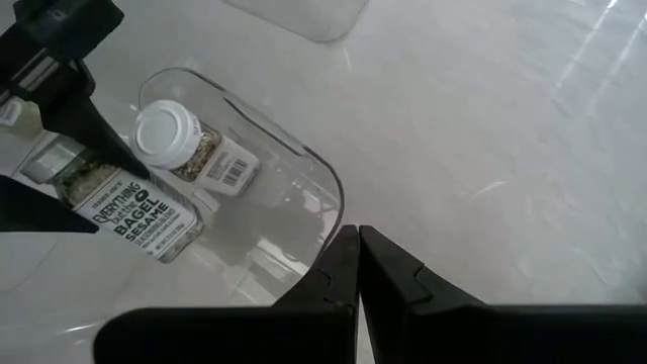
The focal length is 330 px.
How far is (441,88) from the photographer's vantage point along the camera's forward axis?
298mm

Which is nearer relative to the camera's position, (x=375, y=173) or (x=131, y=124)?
(x=375, y=173)

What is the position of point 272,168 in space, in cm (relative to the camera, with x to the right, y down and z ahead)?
(-5.4, -1.4, 31.4)

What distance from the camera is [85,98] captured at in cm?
16.1

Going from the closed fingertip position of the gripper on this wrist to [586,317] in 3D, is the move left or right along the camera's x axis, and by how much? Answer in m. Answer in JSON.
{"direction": "right", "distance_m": 0.017}

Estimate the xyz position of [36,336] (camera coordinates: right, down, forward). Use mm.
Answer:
(-295, 154, 328)

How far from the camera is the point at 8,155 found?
1.244ft

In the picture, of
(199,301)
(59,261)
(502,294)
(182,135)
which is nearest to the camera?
(182,135)

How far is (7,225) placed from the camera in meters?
0.17

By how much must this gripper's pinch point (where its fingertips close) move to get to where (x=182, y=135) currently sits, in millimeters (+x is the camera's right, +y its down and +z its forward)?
(-104, -49, 99)

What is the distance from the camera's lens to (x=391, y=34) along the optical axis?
31.7 centimetres

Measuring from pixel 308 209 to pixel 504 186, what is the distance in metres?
0.17

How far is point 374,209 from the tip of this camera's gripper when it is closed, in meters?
0.18

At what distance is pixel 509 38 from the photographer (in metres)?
0.29

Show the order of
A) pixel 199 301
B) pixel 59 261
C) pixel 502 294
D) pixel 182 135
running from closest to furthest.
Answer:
pixel 182 135 < pixel 502 294 < pixel 199 301 < pixel 59 261

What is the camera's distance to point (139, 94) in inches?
14.23

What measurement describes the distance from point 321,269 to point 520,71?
298 mm

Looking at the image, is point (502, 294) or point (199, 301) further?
point (199, 301)

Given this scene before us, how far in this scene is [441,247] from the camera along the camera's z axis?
0.895 ft

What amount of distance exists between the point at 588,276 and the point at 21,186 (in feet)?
1.28

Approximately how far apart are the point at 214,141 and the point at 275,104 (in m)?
0.11

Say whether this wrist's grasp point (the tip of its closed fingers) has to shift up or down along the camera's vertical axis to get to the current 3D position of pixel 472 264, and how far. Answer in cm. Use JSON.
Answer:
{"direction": "down", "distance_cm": 4.7}

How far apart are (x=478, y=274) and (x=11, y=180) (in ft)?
1.06

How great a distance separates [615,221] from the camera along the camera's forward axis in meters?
0.25

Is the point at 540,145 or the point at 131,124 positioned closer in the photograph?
the point at 540,145

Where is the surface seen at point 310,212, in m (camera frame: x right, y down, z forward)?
(-0.017, 0.027, 0.299)

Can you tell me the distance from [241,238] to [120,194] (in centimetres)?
12.1
